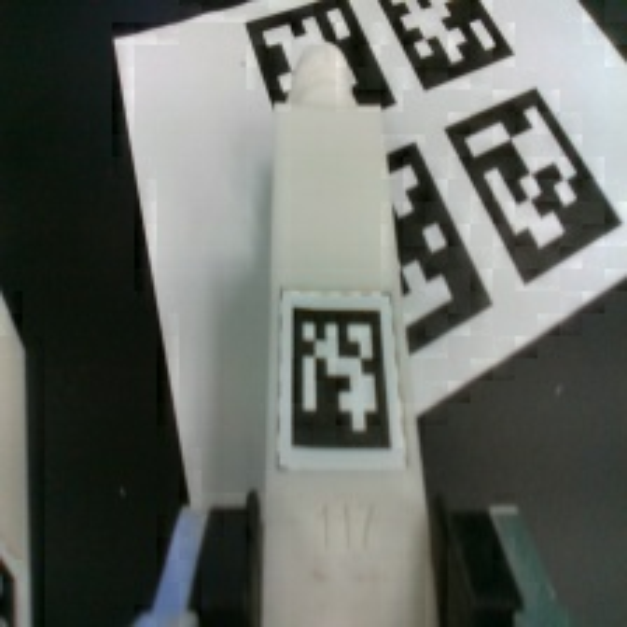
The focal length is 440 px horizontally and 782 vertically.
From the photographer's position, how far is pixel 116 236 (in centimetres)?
14.3

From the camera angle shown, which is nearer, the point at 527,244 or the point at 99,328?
the point at 99,328

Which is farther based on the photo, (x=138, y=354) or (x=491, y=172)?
(x=491, y=172)

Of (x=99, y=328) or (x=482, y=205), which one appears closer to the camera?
(x=99, y=328)

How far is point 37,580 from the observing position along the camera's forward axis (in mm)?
104

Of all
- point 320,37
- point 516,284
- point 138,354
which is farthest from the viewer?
point 320,37

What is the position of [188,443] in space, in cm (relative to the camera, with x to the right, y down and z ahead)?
(-3.5, 2.0, 11.9)

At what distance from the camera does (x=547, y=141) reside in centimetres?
17.6

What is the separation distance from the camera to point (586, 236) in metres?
0.16

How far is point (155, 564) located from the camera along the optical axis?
107 millimetres

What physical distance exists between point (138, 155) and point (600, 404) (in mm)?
157

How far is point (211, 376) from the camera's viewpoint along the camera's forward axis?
0.417 ft

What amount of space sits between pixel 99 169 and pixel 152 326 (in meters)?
0.04

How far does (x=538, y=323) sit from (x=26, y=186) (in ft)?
0.56

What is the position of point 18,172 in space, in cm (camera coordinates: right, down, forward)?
(-10.1, -2.6, 15.0)

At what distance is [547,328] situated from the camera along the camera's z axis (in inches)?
5.59

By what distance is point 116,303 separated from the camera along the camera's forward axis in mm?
133

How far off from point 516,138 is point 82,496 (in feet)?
0.54

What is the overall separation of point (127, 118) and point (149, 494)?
8.7 cm

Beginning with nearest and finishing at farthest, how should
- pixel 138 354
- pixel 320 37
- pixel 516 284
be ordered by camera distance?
1. pixel 138 354
2. pixel 516 284
3. pixel 320 37

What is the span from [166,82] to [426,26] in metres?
0.11

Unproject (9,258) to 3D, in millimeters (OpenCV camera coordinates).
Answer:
(-95, -9, 137)

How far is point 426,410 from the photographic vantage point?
0.421 ft
